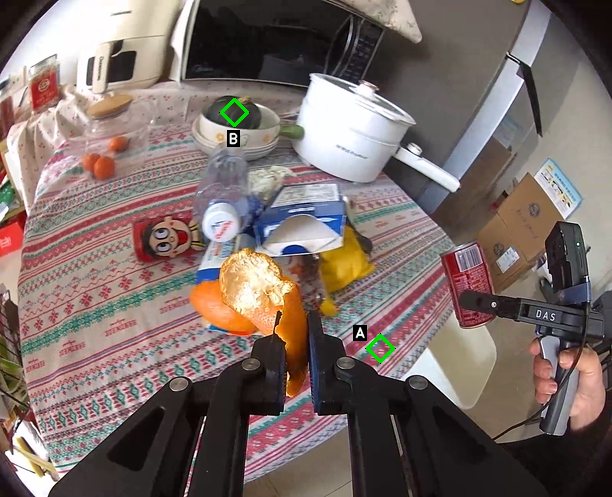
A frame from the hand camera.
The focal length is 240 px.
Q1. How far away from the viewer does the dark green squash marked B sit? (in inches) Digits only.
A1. 12.9

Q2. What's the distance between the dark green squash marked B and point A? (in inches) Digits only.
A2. 16.5

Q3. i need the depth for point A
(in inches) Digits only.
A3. 10.5

